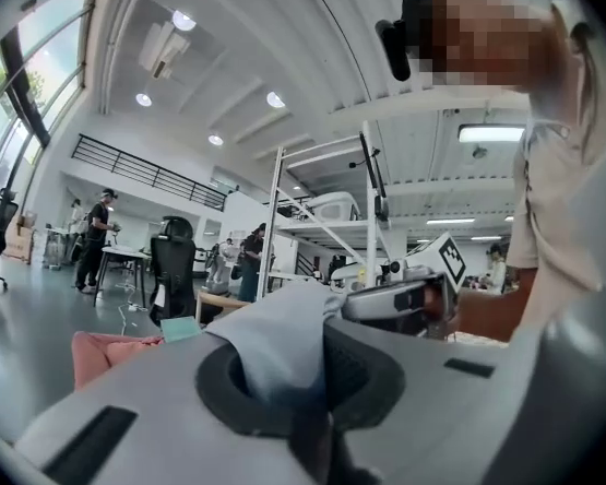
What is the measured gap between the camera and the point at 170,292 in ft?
3.214

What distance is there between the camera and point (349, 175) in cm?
104.5

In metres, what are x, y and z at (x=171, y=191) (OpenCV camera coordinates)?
(-4.698, -1.782, 4.717)

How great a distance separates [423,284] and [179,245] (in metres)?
1.266

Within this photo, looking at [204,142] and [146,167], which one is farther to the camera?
[204,142]

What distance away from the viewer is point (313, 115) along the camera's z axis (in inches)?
53.83

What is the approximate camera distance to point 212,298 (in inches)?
33.84

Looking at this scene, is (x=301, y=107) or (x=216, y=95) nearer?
(x=301, y=107)

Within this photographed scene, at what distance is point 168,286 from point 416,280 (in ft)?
4.592

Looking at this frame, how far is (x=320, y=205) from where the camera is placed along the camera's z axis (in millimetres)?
1012

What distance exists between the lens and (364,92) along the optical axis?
121.4 centimetres

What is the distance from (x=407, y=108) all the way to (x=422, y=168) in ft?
4.715

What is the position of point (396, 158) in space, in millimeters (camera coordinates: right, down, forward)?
(1443, -1238, 2150)

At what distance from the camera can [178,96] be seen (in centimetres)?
336.6

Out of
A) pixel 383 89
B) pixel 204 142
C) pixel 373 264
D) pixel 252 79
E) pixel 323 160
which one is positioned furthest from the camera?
pixel 204 142

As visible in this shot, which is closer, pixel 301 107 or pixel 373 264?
pixel 373 264

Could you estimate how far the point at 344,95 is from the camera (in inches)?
51.25

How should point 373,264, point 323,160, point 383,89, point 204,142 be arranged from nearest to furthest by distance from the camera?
point 373,264 < point 323,160 < point 383,89 < point 204,142

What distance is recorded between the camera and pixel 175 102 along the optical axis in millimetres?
3546

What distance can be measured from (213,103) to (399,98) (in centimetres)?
587.9

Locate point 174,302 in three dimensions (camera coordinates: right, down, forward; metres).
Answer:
(-0.929, 0.454, 0.974)

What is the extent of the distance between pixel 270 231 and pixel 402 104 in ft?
5.599

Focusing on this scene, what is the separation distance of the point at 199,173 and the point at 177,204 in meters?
1.589
